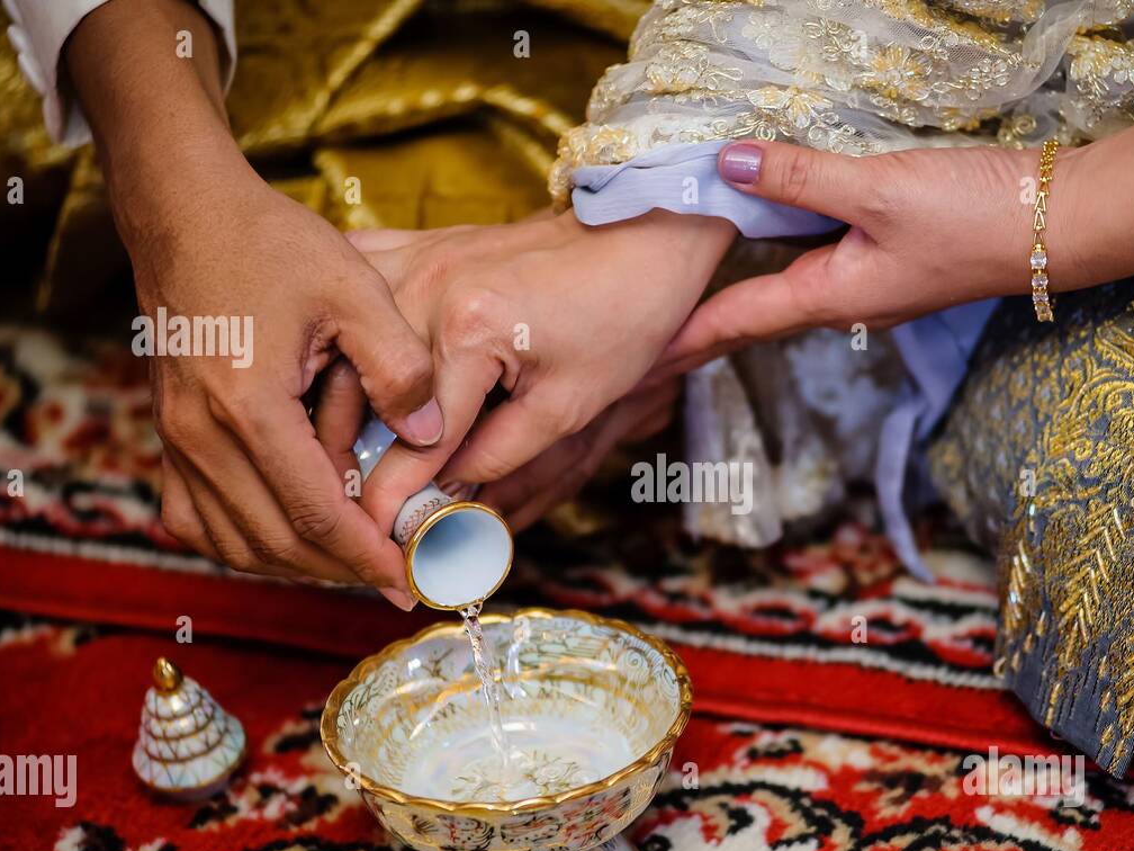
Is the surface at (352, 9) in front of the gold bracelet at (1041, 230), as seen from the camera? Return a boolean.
false

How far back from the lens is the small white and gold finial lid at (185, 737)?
73.4 centimetres

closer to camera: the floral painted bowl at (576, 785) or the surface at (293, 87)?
the floral painted bowl at (576, 785)

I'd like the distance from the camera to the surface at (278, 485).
67.7 centimetres

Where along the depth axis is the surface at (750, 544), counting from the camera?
89.4 centimetres

